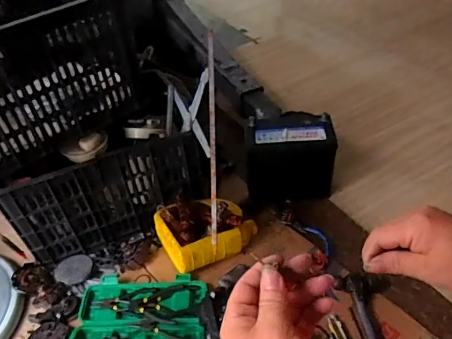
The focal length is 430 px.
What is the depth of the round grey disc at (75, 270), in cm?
110.1
